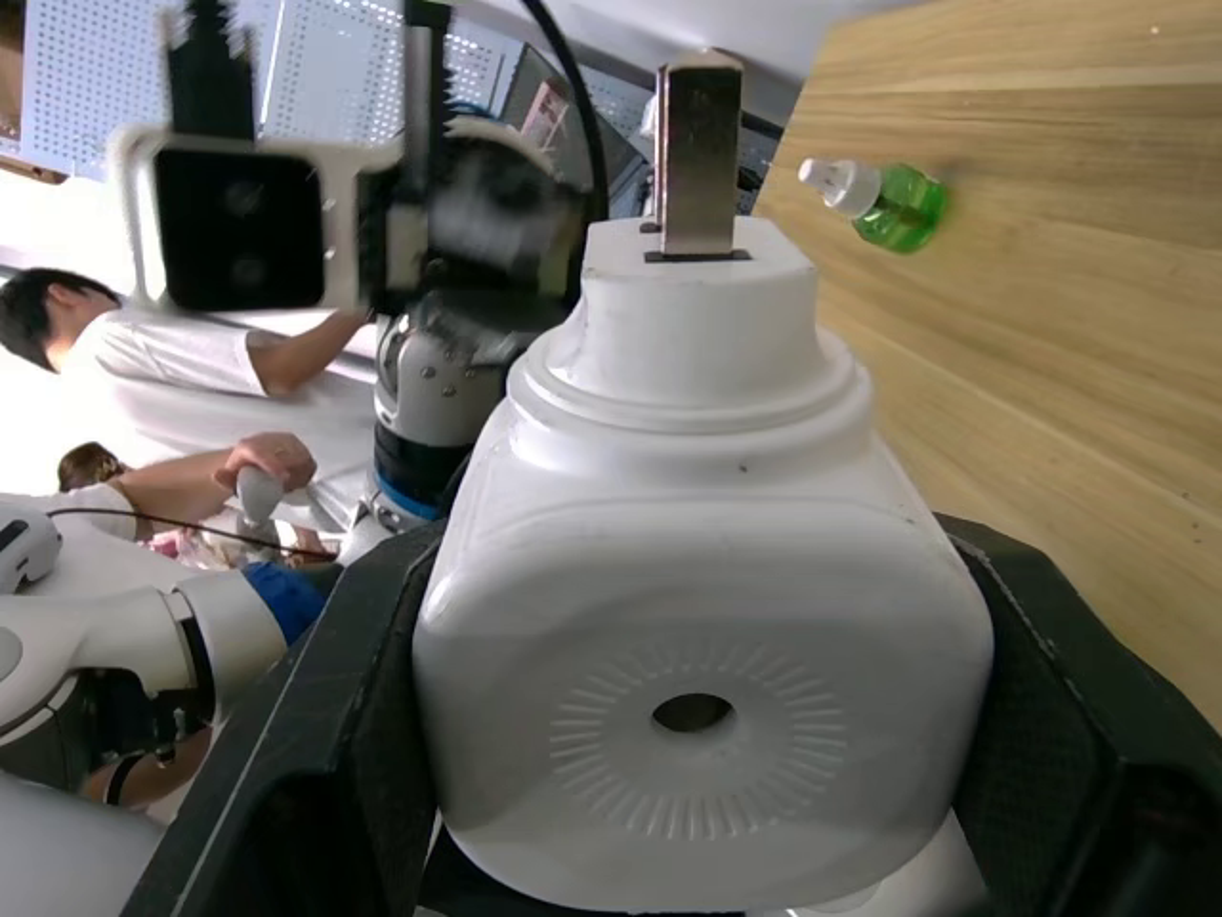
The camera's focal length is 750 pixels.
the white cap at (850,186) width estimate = 2.7 cm
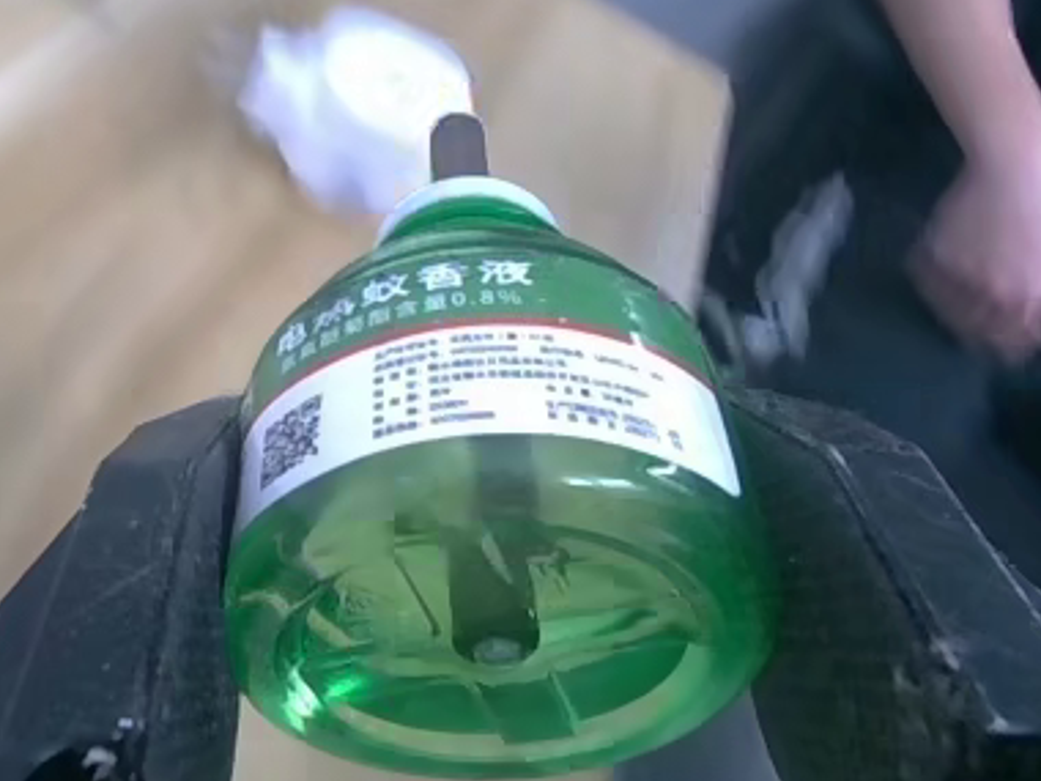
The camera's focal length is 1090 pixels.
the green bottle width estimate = 4.6 cm
